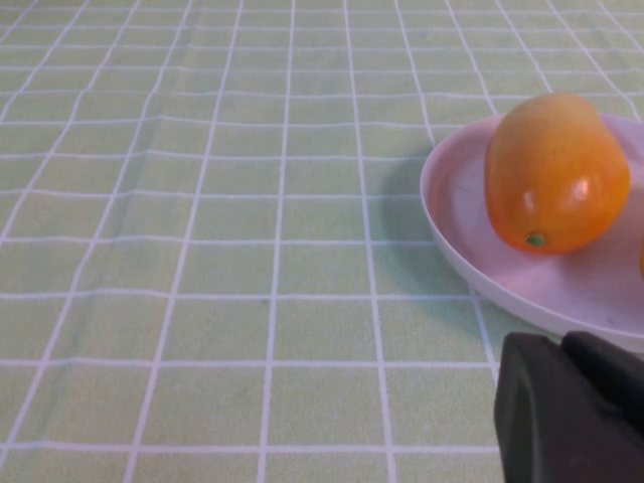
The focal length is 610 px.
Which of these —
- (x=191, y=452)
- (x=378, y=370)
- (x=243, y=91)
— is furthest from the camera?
(x=243, y=91)

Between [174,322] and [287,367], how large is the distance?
59 mm

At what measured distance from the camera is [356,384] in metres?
0.256

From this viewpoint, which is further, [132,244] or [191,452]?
[132,244]

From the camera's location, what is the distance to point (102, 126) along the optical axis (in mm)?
411

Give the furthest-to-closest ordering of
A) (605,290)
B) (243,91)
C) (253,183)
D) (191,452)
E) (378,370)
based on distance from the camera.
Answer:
(243,91)
(253,183)
(605,290)
(378,370)
(191,452)

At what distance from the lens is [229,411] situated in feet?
0.811

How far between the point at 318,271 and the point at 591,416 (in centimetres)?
22.9

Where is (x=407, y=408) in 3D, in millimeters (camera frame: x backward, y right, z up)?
(-248, 36, -64)

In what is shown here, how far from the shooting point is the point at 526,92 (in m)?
0.442

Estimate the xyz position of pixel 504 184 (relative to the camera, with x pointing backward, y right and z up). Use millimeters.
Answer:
(-285, 87, 30)

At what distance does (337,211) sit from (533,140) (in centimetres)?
11.0

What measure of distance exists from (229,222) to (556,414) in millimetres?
269

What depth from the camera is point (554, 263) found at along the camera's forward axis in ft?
1.010

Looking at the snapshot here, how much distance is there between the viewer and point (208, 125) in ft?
1.350

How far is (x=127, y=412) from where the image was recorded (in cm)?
24.7

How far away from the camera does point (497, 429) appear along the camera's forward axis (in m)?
0.116

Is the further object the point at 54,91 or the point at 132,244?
the point at 54,91

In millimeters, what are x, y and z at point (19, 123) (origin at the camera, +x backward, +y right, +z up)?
(-415, -202, 86)

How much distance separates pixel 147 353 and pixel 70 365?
0.105 ft

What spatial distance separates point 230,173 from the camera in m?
0.370

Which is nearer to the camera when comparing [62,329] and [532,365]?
[532,365]

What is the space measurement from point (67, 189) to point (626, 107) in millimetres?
371
